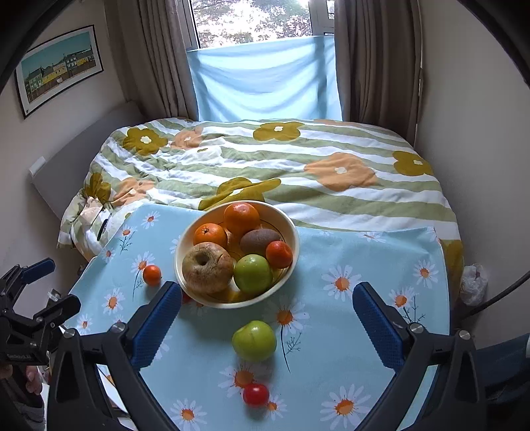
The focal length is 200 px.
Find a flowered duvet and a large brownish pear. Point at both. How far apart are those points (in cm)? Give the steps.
Flowered duvet: at (298, 166), depth ~ 80.8 cm
Large brownish pear: at (208, 267), depth ~ 24.7 cm
Offset across the image ~ 36.5 cm
Depth offset = 80.8 - 24.7 = 56.1 cm
Total distance = sqrt(offset across the image**2 + depth offset**2) = sqrt(36.5**2 + 56.1**2) = 66.9 cm
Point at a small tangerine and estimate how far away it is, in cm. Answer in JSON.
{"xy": [151, 274], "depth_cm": 29.7}
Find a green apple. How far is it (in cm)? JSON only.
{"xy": [254, 340], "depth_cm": 19.9}
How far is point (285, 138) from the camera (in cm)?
95.3
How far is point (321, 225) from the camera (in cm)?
59.6
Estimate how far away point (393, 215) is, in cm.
55.7
